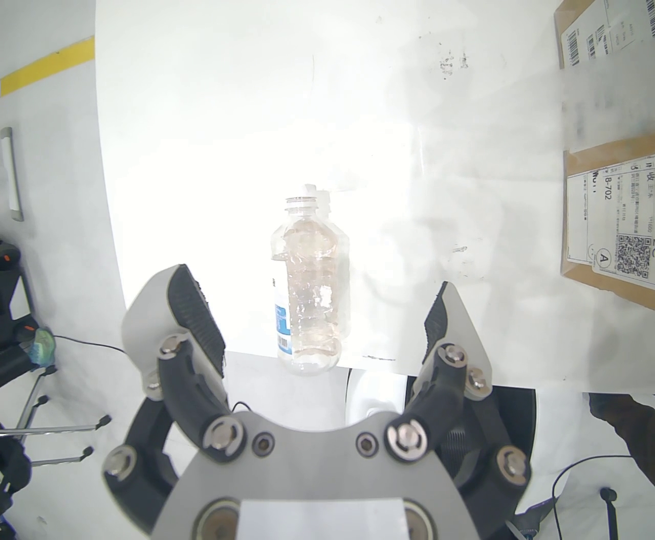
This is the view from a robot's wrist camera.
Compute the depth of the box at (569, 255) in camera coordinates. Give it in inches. 8.0 in
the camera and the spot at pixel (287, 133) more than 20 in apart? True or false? false
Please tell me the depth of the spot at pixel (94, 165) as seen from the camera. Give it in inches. 40.0 in
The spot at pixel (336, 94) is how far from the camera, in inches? 9.0 in
